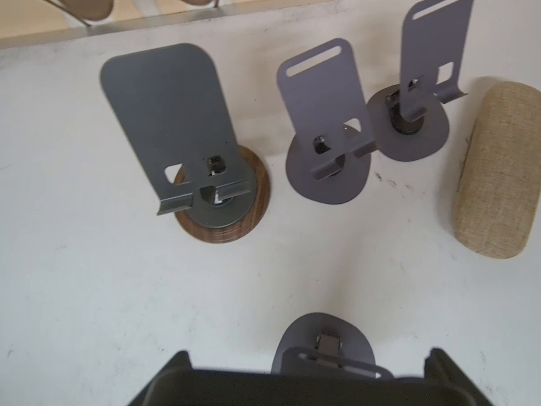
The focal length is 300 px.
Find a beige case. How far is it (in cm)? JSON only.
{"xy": [500, 170], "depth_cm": 25.8}
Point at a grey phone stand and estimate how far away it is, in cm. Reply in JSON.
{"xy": [324, 344], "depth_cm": 24.3}
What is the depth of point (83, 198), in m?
0.30
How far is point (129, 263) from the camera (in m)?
0.28
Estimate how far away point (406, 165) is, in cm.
30.3
